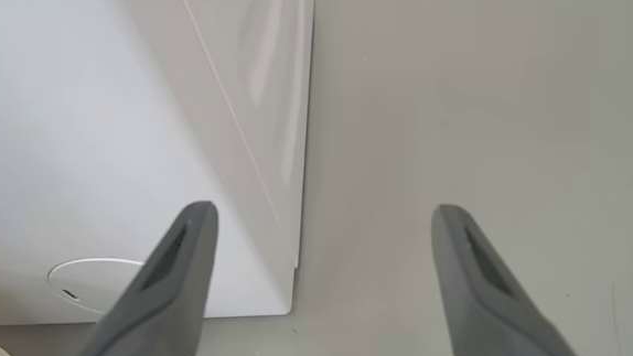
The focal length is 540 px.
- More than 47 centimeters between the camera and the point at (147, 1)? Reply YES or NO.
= NO
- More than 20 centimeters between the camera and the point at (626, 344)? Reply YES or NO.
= YES
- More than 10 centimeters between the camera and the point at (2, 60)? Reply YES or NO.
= YES
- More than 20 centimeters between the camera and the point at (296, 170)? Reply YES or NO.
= YES
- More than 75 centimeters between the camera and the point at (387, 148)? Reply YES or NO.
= NO
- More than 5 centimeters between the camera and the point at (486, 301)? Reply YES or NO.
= YES
